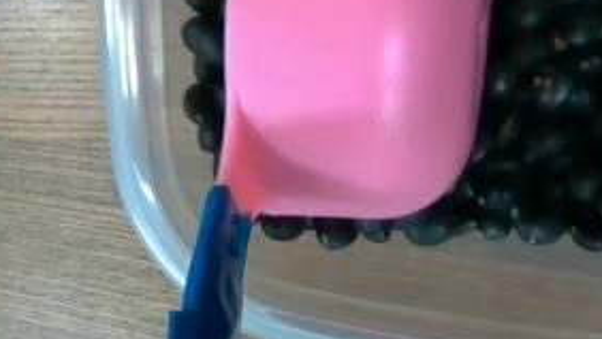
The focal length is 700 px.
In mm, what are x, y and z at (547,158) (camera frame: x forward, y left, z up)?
(147, -49, 2)

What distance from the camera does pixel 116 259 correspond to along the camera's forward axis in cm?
22.7

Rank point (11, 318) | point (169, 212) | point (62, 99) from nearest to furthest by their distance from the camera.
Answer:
point (169, 212) → point (62, 99) → point (11, 318)

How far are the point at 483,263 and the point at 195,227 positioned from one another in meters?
0.095

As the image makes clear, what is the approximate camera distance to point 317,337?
136 millimetres

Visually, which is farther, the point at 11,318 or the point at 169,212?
the point at 11,318

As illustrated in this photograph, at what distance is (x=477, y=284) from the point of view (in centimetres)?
20.2

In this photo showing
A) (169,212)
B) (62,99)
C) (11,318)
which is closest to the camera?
(169,212)

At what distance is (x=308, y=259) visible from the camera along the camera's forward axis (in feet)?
0.690

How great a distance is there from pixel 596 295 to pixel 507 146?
73mm

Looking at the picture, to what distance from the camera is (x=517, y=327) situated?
203 millimetres

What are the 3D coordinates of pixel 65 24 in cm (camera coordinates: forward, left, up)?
(20.8, 7.3, 4.5)

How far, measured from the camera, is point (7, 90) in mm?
219

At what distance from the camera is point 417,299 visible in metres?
0.207

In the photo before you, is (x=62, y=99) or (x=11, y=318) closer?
(x=62, y=99)

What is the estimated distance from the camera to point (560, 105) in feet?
0.464

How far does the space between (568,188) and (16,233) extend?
0.579 feet

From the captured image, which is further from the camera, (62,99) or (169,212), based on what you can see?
(62,99)

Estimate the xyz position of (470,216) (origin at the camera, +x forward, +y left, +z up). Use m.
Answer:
(0.154, -0.035, -0.010)

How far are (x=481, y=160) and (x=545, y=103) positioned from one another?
1.7 centimetres

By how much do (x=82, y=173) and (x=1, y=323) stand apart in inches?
2.90

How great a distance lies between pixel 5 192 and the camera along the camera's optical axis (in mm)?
230

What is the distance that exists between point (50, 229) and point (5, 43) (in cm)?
6.4
